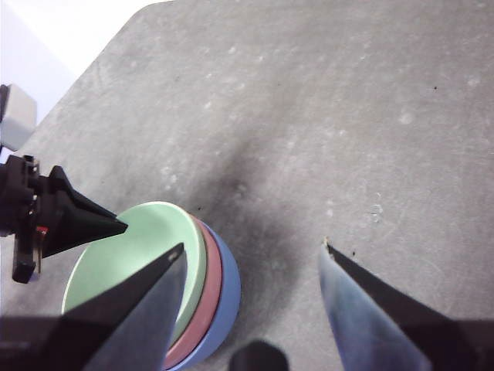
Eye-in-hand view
How far to go forward till I'm level with the green bowl at (160,226)?
a) 21.3cm
b) 11.8cm
c) 6.5cm
d) 38.3cm
=> a)
distance left right from fingers to the green bowl at (160,226)?
a) right by 9.6cm
b) left by 9.6cm
=> b)
